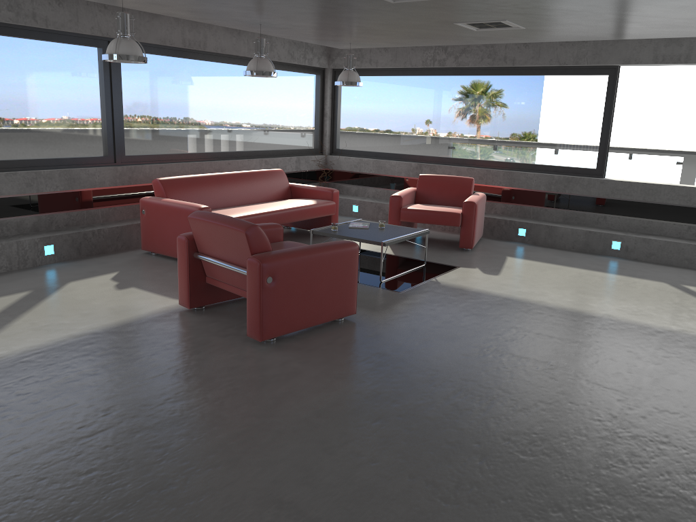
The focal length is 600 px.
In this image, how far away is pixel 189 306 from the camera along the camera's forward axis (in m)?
5.09

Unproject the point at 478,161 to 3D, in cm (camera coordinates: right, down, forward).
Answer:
(203, -155, 935)

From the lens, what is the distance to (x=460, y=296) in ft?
19.4

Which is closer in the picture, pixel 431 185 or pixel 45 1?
pixel 45 1

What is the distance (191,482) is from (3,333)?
2.57 meters

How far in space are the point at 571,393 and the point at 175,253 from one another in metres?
4.54

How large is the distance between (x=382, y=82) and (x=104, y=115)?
185 inches

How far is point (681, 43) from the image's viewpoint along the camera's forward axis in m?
7.46

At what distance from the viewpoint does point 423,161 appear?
9877 millimetres

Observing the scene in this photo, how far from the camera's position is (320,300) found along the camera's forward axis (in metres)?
4.77

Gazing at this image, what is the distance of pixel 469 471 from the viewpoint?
2978 millimetres

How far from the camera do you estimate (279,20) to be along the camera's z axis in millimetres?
6470

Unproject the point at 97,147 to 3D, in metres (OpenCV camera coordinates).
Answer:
(-3.02, -1.37, 7.27)

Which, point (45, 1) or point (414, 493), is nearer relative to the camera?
point (414, 493)

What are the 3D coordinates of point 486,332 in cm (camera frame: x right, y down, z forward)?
(114, 59, 493)

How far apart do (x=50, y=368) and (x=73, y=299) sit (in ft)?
5.03

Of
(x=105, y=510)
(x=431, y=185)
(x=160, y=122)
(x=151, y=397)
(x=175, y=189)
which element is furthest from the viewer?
(x=431, y=185)

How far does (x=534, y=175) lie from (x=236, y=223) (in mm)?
5639

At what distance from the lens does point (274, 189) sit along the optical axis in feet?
27.9

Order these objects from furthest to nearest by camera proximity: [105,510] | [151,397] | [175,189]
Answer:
[175,189] → [151,397] → [105,510]

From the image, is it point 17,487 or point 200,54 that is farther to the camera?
point 200,54

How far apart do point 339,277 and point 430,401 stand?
1.50m

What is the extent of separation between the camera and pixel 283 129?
9975 mm
